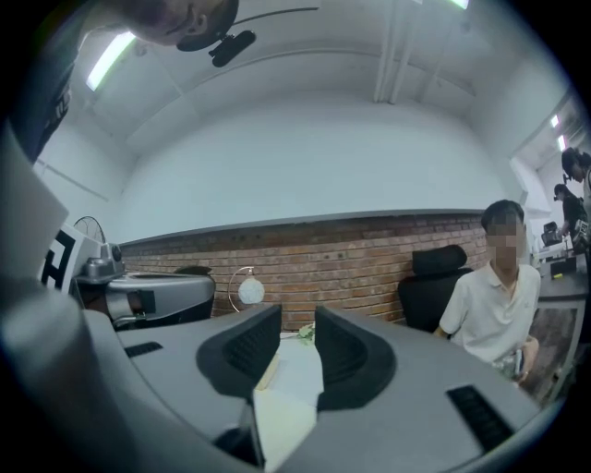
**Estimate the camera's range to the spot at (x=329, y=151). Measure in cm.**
91.2 cm from the camera.

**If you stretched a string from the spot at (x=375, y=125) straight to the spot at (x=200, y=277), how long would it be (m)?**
roughly 1.569 m

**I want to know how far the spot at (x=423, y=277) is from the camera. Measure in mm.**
667 mm, roughly.

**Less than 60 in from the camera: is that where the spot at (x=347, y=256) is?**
Yes.

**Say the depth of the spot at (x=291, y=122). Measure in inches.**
The camera is 41.1 in from the spot at (x=291, y=122).

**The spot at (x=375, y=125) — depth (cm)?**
Somewhere near 95.2 cm.

